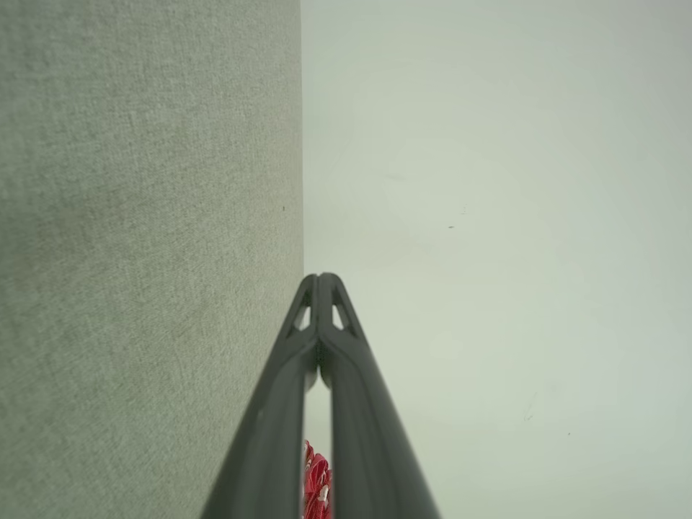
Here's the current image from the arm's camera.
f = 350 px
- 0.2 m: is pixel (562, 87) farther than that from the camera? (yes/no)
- Yes
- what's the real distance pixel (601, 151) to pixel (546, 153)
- Around 0.051 m
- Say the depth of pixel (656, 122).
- Around 0.367 m
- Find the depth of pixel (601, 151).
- Around 0.375 m
